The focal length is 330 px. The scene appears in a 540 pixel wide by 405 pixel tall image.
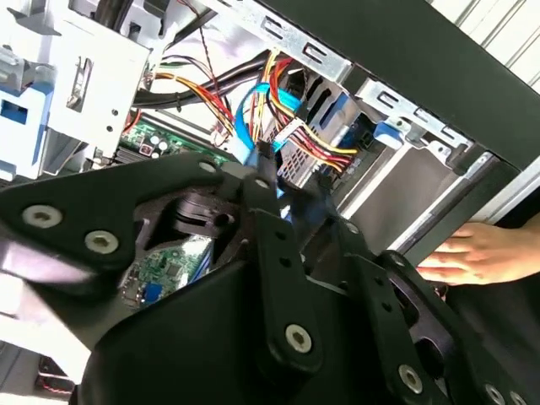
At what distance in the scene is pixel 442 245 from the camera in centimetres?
46.1

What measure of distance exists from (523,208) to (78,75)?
1.864 feet

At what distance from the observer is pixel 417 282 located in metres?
0.11

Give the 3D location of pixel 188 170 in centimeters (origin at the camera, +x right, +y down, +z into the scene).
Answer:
(-2.5, -0.9, 10.3)

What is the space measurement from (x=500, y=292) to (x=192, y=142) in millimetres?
557

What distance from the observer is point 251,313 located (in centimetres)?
7.3

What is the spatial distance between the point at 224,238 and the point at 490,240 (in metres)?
0.47

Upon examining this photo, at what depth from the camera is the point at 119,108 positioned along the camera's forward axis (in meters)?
0.17

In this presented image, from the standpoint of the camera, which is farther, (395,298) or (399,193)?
(399,193)

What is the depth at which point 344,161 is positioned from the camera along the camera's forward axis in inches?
8.02

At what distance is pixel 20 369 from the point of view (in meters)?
0.33

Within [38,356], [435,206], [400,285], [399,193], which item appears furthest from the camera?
[38,356]

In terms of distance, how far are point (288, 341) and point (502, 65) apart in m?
0.18

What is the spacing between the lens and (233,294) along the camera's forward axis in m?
0.08

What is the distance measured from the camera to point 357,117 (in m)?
0.20

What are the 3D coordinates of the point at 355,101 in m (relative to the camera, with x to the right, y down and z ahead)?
(0.056, -0.064, 0.214)

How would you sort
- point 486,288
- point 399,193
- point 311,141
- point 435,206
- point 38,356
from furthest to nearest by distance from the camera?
point 486,288 → point 38,356 → point 399,193 → point 435,206 → point 311,141

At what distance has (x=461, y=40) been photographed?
0.507 feet

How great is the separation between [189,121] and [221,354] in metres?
0.30

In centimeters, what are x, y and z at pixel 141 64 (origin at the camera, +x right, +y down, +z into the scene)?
(-6.1, -6.5, 15.8)

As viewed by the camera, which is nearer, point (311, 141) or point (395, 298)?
point (395, 298)

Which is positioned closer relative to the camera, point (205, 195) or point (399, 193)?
point (205, 195)

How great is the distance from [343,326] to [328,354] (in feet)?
0.04
